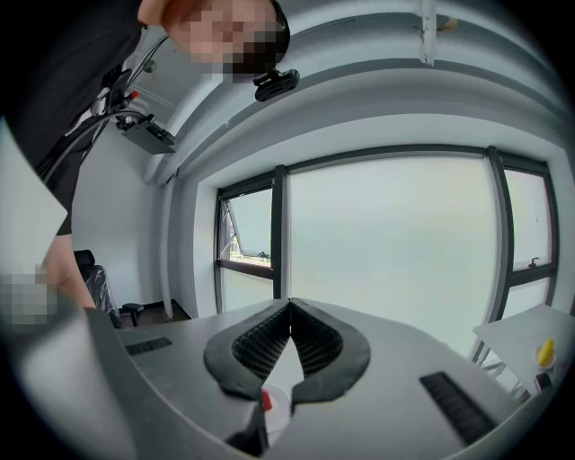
Guess how far the spot at pixel (374, 273) is from the lens. (Unit: millimeters)
Answer: approximately 739 millimeters
By how much does the camera's distance to the spot at pixel (229, 287) exceed its distance to the spot at pixel (289, 217), in millimeters?
Answer: approximately 344 millimeters
For this image, is the spot at pixel (311, 106) less than 1100 millimeters away from the camera? Answer yes or no.
Answer: yes
